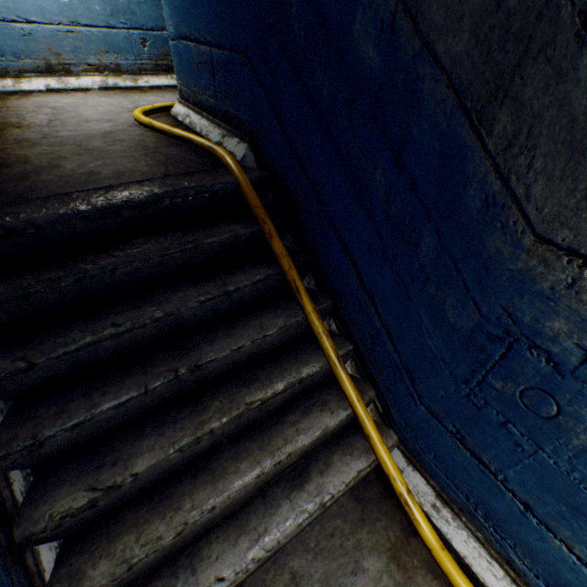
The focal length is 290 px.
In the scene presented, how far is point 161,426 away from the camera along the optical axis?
1406 millimetres

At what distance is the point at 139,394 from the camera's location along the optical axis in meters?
1.36

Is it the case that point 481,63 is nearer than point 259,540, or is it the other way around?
point 481,63

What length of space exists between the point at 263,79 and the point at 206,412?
1829 millimetres

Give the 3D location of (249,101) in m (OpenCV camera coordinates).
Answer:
(-0.28, -1.22, 1.86)

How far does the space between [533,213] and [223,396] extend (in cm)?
148

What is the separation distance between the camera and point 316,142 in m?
1.47

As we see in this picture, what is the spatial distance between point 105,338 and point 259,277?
32.4 inches

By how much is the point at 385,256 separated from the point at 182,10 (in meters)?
2.45

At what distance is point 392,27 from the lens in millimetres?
977

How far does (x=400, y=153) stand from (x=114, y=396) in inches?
62.4

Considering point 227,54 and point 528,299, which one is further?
point 227,54

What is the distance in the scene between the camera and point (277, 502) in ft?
4.93

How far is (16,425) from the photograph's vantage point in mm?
1210

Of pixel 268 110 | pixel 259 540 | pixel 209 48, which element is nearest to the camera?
pixel 259 540

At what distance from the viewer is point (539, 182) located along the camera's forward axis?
0.80 m

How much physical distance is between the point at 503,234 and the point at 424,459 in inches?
52.7

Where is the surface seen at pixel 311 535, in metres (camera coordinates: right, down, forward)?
(0.10, 1.30, 1.57)

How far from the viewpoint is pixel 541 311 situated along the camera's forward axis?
902 mm

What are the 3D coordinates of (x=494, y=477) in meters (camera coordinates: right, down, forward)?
(0.87, 0.80, 1.28)

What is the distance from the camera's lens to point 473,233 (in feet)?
3.25

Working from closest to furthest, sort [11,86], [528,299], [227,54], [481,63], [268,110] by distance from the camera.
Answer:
[481,63]
[528,299]
[268,110]
[227,54]
[11,86]

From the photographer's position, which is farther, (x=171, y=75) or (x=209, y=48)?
(x=171, y=75)
